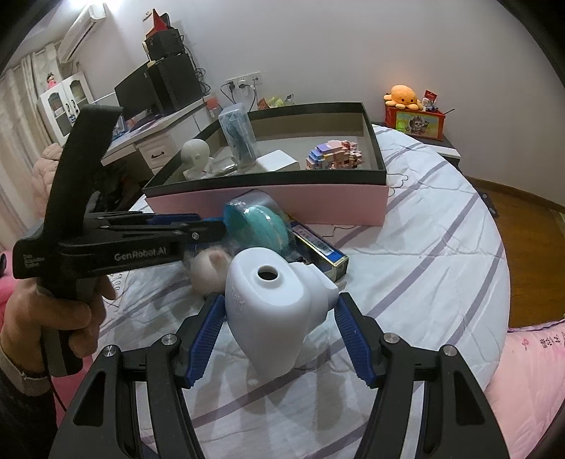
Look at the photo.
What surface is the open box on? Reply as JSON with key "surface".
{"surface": "white and grey striped bedding"}
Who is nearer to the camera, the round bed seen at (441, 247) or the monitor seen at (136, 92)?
round bed
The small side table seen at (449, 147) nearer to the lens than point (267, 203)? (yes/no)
no
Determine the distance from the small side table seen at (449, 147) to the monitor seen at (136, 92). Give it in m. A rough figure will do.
2.05
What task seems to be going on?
Sorting items into or out of a box
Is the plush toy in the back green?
No, the plush toy in the back is orange.
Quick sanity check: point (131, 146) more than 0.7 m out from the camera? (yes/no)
yes
